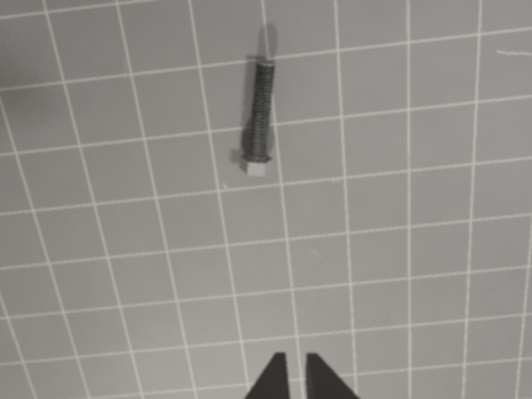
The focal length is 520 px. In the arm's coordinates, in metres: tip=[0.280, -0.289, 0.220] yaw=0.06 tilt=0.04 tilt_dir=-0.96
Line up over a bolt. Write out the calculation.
Bolt: pixel (260, 122)
Spot straight below the gripper: (269, 140)
Offset right in the picture ≈ -0.005 m
Offset up in the picture ≈ 0.014 m
Picture right, in the arm's axes = (cos(yaw), sin(yaw)) = (cos(0.06), sin(0.06)) = (0.998, 0.060)
Picture up, in the arm's axes = (-sin(yaw), cos(yaw)) = (-0.060, 0.998)
Move = offset right × picture right + offset up × picture up = -0.005 × (0.998, 0.060) + 0.014 × (-0.060, 0.998) = (-0.006, 0.014) m
Goal = tip + move = (0.280, -0.289) + (-0.006, 0.014) = (0.274, -0.275) m
Distance to move = √((-0.006)² + 0.014²) = 0.015 m
Already lined up (within 0.02 m)? 0.015 < 0.02, so yes
